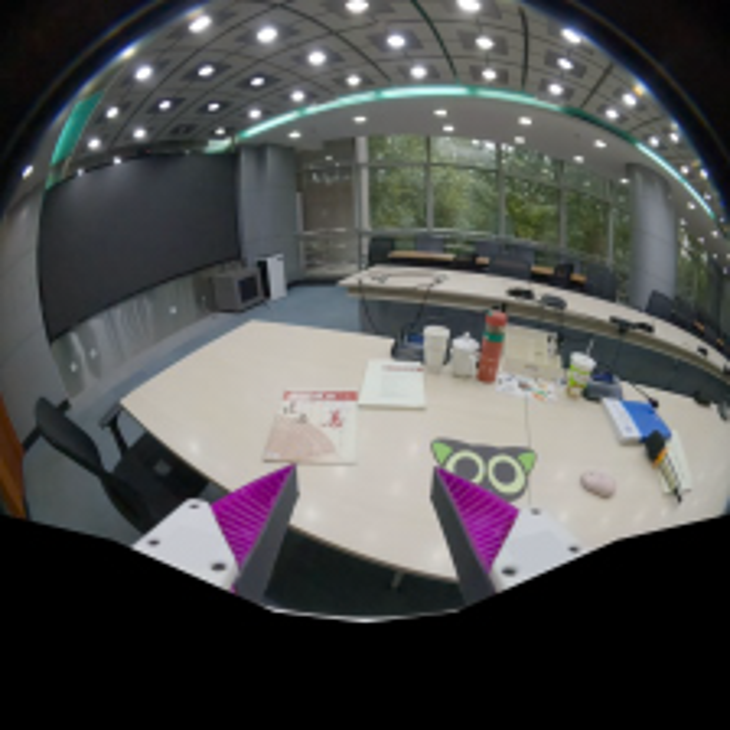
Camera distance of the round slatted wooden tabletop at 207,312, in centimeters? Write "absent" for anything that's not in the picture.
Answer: absent
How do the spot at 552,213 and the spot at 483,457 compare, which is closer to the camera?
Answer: The spot at 483,457
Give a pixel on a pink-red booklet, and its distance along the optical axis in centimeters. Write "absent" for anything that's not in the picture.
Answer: 314,422, 71 centimetres
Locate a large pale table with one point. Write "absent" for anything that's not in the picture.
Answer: 278,386
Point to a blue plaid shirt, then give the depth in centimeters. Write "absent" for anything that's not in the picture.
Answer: absent
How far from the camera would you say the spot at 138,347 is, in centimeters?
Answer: 298 centimetres
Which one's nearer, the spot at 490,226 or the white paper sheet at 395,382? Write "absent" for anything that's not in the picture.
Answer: The white paper sheet at 395,382
